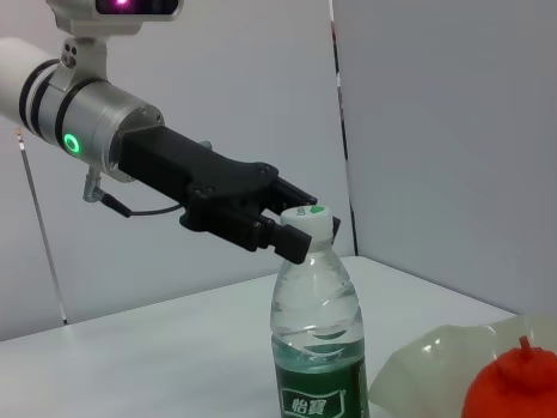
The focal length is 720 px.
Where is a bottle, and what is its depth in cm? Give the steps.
Position in the image: (317, 322)
Endpoints: (272, 348), (363, 342)
Apparent span = √((363 − 272)² + (348 − 342)²) = 91 px
Real span ≈ 5.9 cm
Depth = focal length × real span ÷ apparent span = 720 × 5.9 ÷ 91 = 46.7 cm
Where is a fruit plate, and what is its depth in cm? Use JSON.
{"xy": [426, 377], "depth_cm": 52.7}
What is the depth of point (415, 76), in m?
0.780
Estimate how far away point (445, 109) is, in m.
0.746
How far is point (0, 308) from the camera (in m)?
0.852
